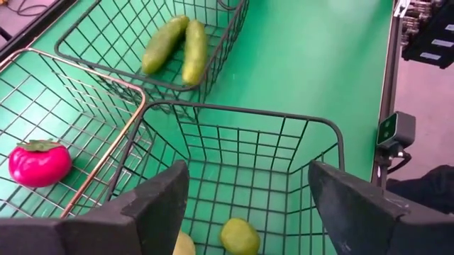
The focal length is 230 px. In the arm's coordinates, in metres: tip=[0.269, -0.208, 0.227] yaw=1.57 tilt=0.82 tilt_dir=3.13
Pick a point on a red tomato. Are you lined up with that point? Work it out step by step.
Red tomato: pixel (40, 165)
Spot straight below the gripper: (235, 218)
Offset right in the picture ≈ -0.262 m
Offset up in the picture ≈ 0.063 m
Picture right, in the arm's axes = (cos(yaw), sin(yaw)) = (cos(1.57), sin(1.57)) = (0.001, 1.000)
Picture up, in the arm's axes = (-sin(yaw), cos(yaw)) = (-1.000, 0.001)
Move = offset right × picture right + offset up × picture up = -0.262 × (0.001, 1.000) + 0.063 × (-1.000, 0.001) = (-0.063, -0.262) m
New position = tip + move = (0.269, -0.208) + (-0.063, -0.262) = (0.206, -0.470) m
Distance to move = √((-0.063)² + (-0.262)²) = 0.269 m
Lined up (within 0.02 m)? 0.269 ≥ 0.02, so no
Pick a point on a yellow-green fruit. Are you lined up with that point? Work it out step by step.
Yellow-green fruit: pixel (240, 238)
Spot straight below the gripper: (235, 218)
Offset right in the picture ≈ 0.005 m
Offset up in the picture ≈ -0.023 m
Picture right, in the arm's axes = (cos(yaw), sin(yaw)) = (cos(1.57), sin(1.57)) = (0.001, 1.000)
Picture up, in the arm's axes = (-sin(yaw), cos(yaw)) = (-1.000, 0.001)
Move = offset right × picture right + offset up × picture up = 0.005 × (0.001, 1.000) + (-0.023) × (-1.000, 0.001) = (0.023, 0.005) m
New position = tip + move = (0.269, -0.208) + (0.023, 0.005) = (0.292, -0.203) m
Distance to move = √(0.023² + 0.005²) = 0.024 m
Lined up (within 0.02 m)? 0.024 ≥ 0.02, so no
